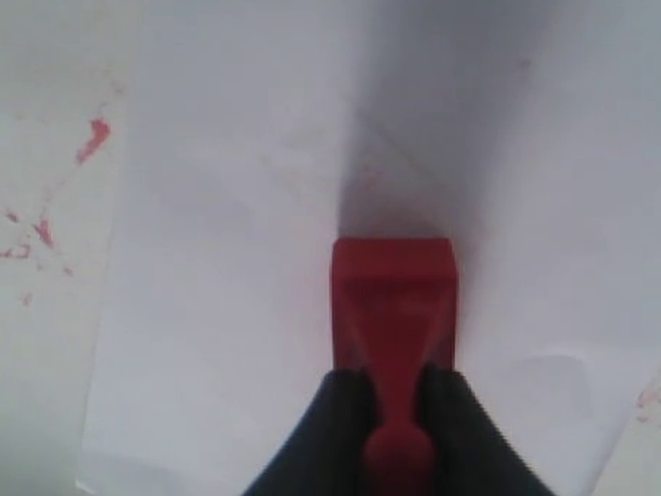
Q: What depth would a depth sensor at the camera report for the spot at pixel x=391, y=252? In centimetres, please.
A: approx. 12.4 cm
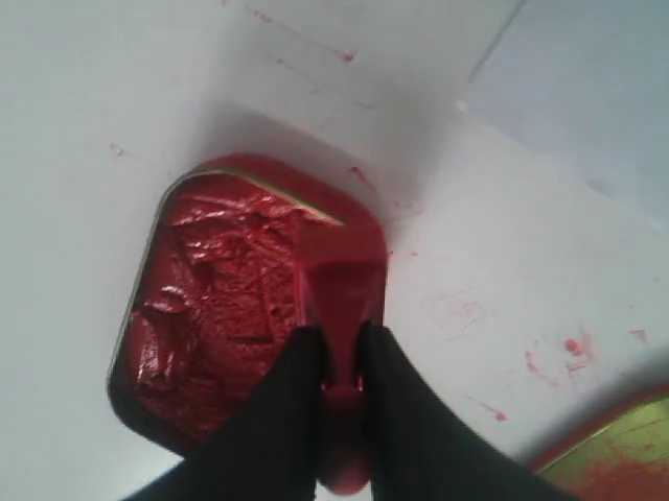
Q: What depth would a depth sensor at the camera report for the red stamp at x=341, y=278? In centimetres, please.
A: approx. 11.5 cm
